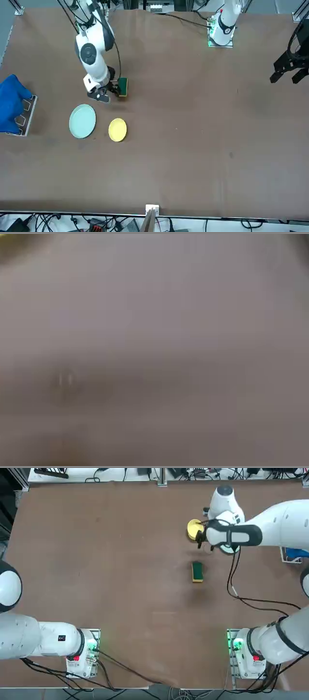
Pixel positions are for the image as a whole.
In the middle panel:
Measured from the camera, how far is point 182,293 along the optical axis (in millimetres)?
257

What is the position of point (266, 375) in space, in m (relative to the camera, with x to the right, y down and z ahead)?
(0.064, 0.015, 0.269)

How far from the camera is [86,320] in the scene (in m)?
0.252

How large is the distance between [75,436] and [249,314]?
12.2cm

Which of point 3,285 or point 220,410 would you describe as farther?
point 220,410

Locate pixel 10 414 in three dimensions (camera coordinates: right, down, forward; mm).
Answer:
(-83, 37, 252)

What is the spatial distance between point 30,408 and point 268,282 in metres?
0.152

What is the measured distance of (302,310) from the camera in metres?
0.268

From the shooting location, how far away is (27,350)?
0.249 meters

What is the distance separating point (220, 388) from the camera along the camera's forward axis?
0.875ft

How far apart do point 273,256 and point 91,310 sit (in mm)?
105

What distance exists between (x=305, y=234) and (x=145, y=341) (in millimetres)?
106

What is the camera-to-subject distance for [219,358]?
0.265 m

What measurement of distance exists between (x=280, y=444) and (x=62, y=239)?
174mm

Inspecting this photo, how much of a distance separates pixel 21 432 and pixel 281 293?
0.168 meters

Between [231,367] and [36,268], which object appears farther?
[231,367]

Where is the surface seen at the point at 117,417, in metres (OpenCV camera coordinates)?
(-0.022, 0.040, 0.260)

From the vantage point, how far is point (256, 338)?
0.872 ft

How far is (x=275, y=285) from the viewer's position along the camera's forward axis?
0.866 feet

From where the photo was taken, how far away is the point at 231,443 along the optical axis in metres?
0.272
